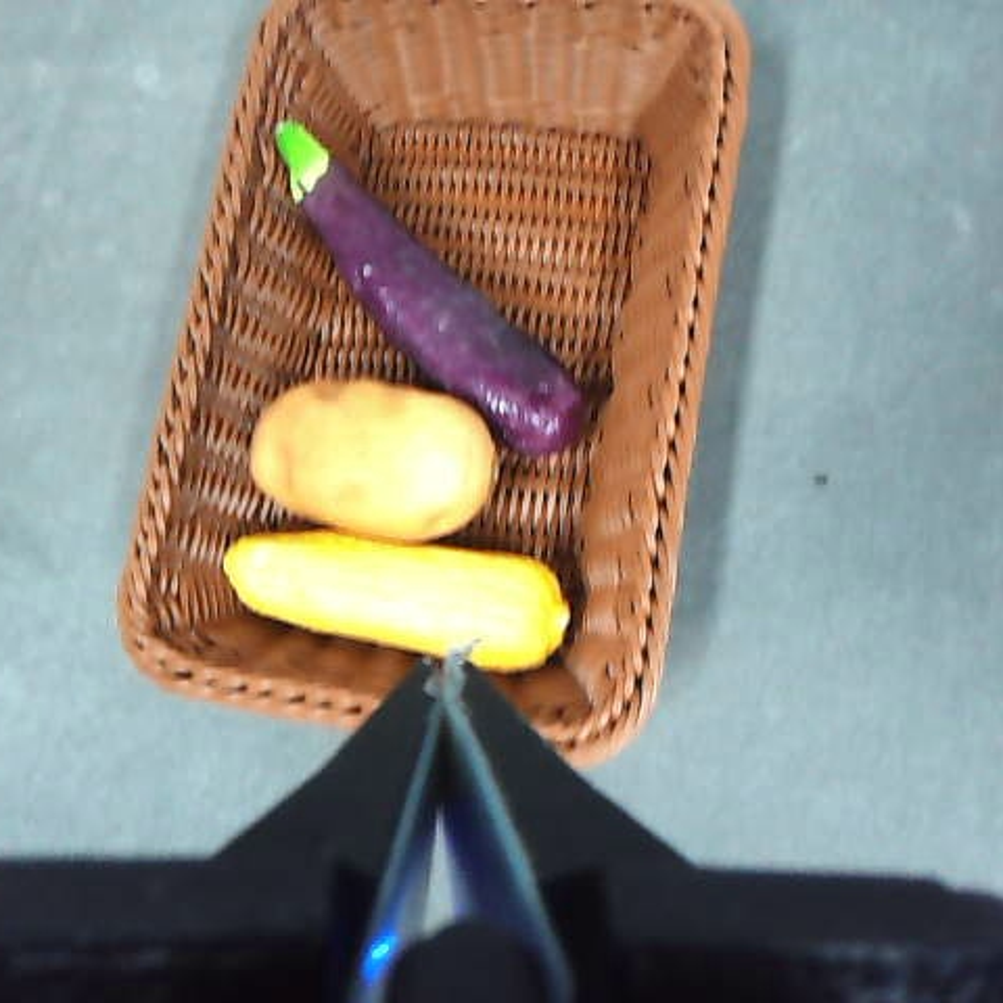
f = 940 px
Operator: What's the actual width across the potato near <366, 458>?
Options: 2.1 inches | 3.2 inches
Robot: 2.1 inches
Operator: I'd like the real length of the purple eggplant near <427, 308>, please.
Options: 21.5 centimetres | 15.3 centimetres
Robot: 15.3 centimetres
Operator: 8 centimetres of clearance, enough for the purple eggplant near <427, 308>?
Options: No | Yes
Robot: Yes
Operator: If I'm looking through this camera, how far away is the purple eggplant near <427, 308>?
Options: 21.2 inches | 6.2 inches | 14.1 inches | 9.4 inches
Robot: 14.1 inches
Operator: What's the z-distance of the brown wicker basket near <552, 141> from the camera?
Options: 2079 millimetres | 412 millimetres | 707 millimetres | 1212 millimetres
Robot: 412 millimetres
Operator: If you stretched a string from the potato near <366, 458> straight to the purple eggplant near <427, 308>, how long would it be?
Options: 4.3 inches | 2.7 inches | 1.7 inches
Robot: 2.7 inches
